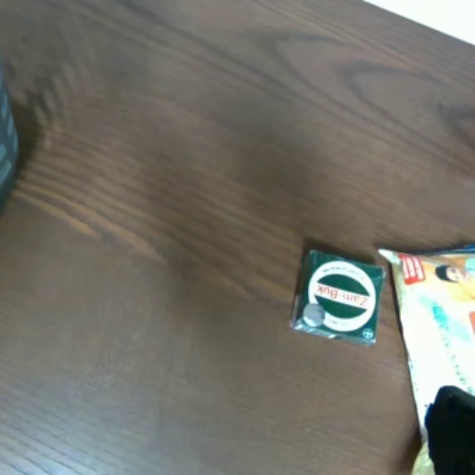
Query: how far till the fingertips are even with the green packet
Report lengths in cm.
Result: around 23.6cm
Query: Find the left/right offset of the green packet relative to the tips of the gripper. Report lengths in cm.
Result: 10.5cm to the right
